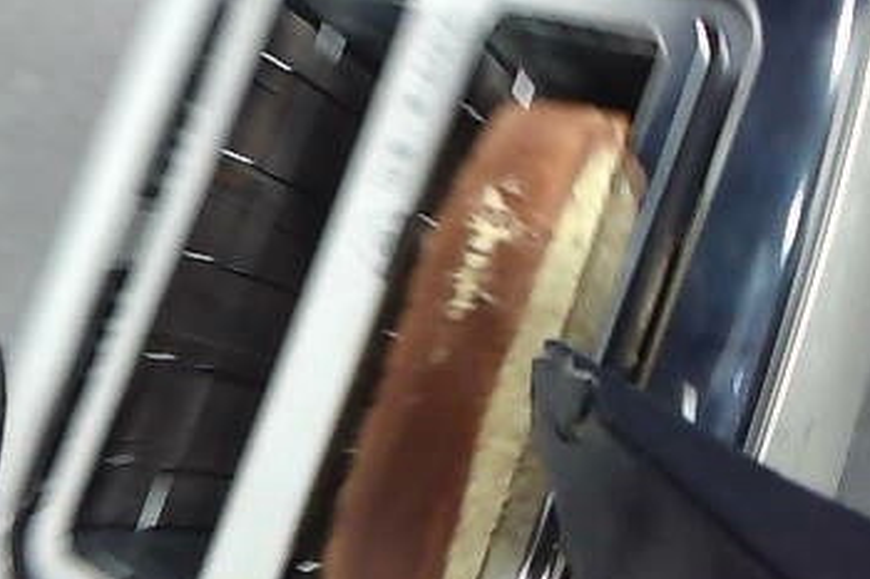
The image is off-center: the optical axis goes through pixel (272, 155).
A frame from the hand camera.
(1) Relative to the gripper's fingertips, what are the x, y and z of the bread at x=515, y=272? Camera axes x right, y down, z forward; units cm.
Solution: 4.1, -0.7, 5.8
